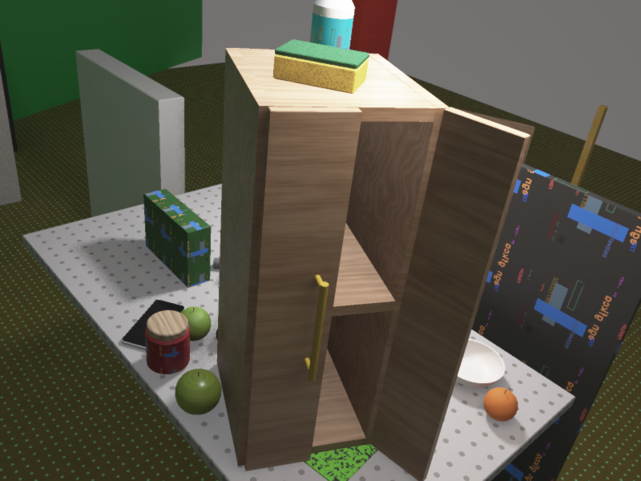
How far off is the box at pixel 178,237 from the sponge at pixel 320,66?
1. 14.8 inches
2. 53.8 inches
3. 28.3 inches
3.
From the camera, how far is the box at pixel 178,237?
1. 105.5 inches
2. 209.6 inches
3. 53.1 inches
3.
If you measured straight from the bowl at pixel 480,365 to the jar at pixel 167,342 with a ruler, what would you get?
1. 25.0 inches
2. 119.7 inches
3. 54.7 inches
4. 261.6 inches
1.
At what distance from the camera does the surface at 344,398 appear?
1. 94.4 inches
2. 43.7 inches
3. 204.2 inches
2.
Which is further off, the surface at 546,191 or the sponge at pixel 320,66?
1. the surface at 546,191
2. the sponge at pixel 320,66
1.
